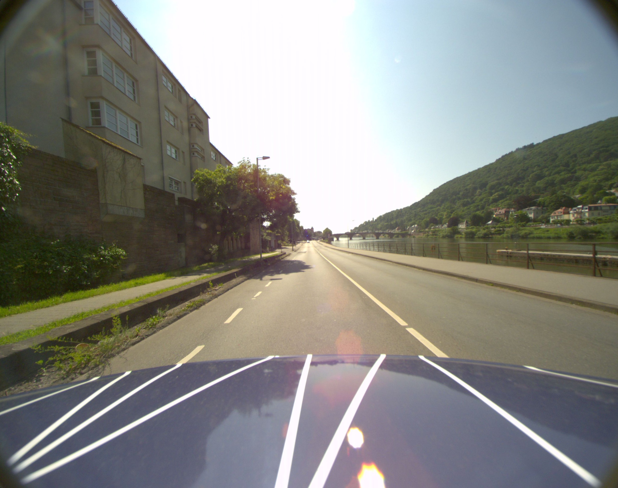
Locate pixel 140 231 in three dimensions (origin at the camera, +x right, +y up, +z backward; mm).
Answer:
(-8503, 721, -10884)

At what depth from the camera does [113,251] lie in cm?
849

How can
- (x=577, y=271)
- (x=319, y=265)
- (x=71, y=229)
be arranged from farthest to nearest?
(x=319, y=265), (x=71, y=229), (x=577, y=271)

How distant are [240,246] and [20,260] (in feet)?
69.9

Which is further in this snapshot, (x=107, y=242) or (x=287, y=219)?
(x=287, y=219)

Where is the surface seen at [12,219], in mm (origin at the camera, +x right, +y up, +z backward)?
(-8298, 742, -6044)

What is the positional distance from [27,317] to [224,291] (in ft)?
14.5

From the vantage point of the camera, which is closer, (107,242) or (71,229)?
(71,229)

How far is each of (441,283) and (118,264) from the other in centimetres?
1270

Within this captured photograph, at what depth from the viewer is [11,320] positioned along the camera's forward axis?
180 inches

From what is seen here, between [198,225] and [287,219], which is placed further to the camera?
[287,219]

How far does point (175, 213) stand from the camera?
13728 mm

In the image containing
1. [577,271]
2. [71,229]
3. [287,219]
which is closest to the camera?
[577,271]

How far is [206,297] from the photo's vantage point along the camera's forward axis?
269 inches

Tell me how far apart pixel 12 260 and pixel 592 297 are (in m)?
14.6

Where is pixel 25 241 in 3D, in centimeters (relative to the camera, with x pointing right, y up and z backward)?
(-838, 15, -639)

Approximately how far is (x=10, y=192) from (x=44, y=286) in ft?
8.79

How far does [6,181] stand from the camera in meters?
5.94

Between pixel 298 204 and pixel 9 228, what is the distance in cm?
1535

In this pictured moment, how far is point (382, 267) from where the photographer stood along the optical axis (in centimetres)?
1397

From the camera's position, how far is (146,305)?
491 centimetres

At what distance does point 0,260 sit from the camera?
209 inches

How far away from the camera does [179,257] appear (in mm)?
14263
